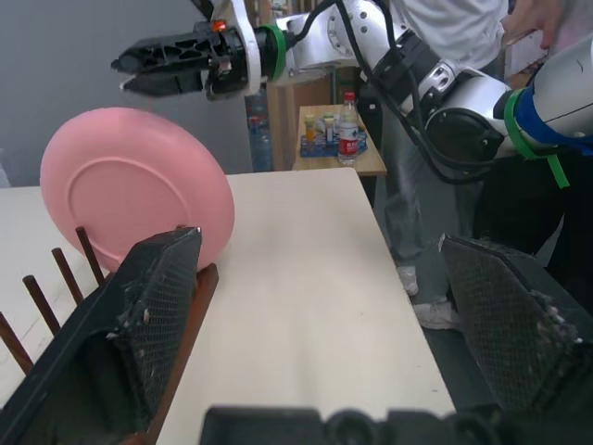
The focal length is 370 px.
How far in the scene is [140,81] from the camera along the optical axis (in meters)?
0.279

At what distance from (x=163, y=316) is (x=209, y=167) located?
266 mm

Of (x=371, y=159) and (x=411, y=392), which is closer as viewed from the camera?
(x=411, y=392)

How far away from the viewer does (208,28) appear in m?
0.294

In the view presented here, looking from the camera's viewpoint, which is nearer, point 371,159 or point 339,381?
point 339,381

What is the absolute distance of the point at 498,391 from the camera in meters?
0.077

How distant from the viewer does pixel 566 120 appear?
254mm

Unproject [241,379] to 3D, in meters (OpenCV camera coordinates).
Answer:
(-0.045, 0.129, 0.300)

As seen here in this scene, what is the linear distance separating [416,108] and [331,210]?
0.240m

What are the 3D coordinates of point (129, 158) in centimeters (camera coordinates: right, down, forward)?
(-13.6, -5.3, 29.7)

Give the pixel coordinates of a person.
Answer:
(453,27)

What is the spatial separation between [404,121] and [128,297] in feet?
1.050

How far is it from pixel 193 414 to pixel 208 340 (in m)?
0.073

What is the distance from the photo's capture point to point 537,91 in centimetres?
26.5

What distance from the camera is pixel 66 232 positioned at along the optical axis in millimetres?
339

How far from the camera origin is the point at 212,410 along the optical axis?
5.1 cm

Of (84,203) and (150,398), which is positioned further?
(84,203)

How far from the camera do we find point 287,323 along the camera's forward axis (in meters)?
0.353
